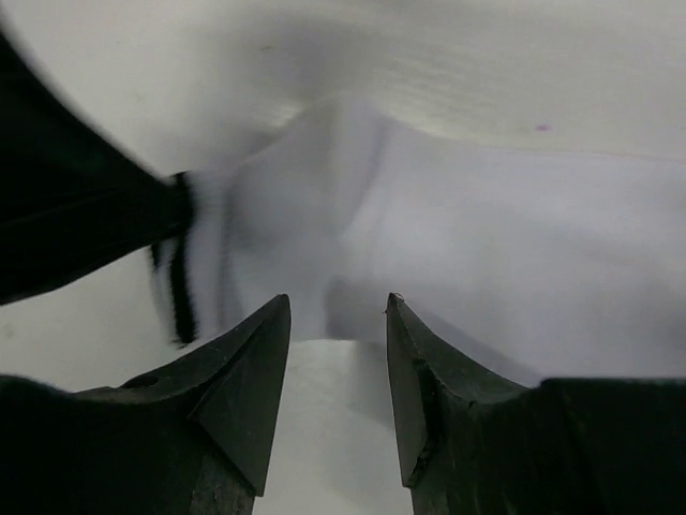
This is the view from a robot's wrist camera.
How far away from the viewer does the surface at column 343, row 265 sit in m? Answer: The surface at column 343, row 265 sits 0.175 m from the camera.
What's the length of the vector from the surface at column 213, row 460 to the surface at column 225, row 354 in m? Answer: Straight-line distance, the surface at column 213, row 460 to the surface at column 225, row 354: 0.024 m.
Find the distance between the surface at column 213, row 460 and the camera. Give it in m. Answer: Measured from the camera, the surface at column 213, row 460 is 0.072 m away.
